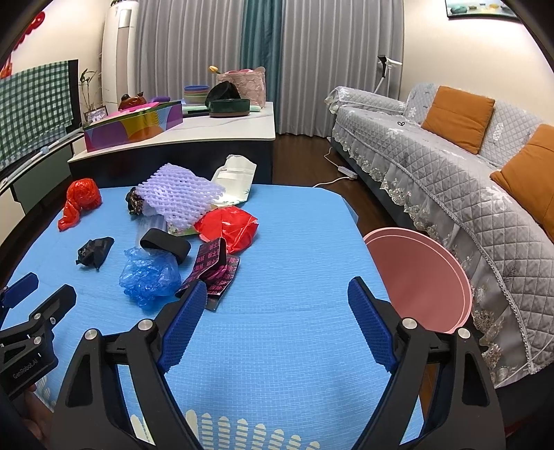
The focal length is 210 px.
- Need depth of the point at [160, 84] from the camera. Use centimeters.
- around 163.8 centimeters
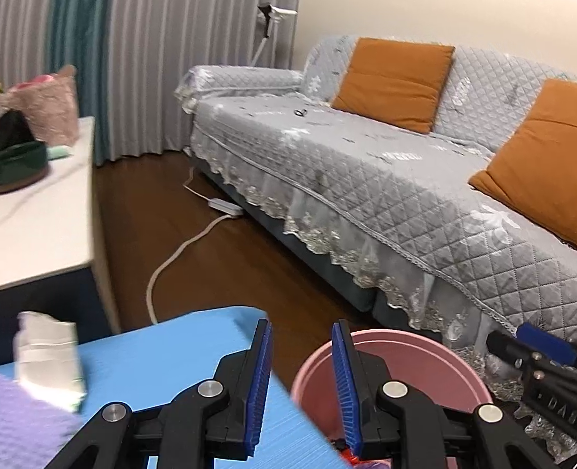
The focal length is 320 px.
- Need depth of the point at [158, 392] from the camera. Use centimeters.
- around 25.8 centimeters
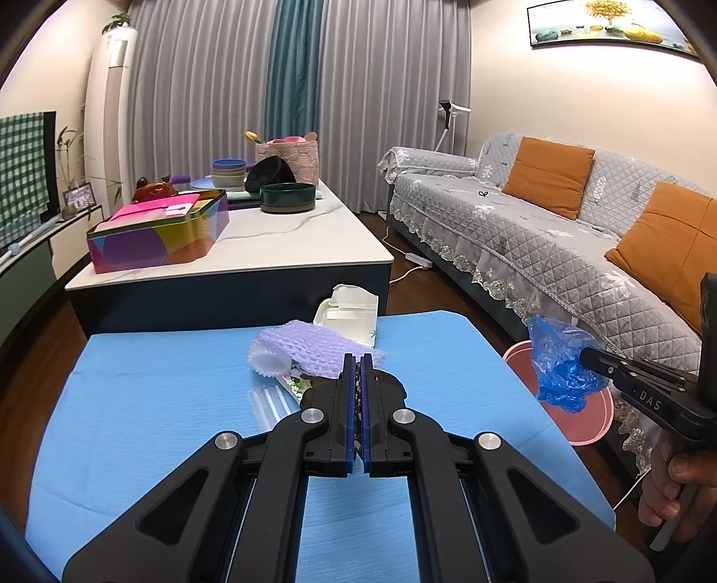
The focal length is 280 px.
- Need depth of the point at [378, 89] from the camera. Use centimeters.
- around 176.7 centimeters
